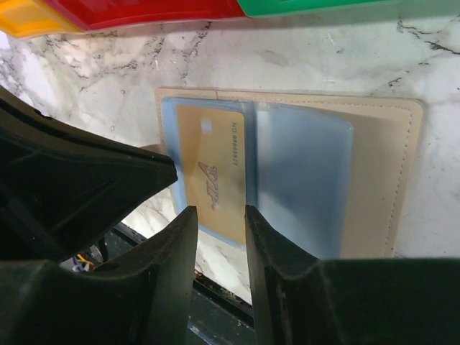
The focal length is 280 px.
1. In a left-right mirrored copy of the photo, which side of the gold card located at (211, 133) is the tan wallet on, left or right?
left
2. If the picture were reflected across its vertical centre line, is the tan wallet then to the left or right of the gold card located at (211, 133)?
left
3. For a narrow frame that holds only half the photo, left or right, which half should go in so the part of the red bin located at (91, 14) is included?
left
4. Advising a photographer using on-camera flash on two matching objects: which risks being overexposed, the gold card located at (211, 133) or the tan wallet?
the tan wallet
